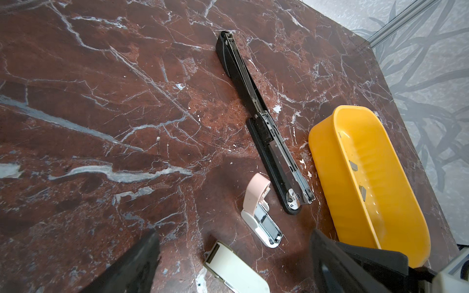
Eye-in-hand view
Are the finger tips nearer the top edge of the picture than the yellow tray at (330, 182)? no
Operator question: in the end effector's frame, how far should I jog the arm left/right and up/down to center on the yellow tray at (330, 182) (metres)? 0.159 metres right, 0.082 metres down
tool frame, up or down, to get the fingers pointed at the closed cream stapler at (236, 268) down
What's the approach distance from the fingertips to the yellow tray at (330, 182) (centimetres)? 15.0 centimetres
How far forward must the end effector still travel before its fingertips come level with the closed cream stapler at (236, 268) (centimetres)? 3.2 centimetres
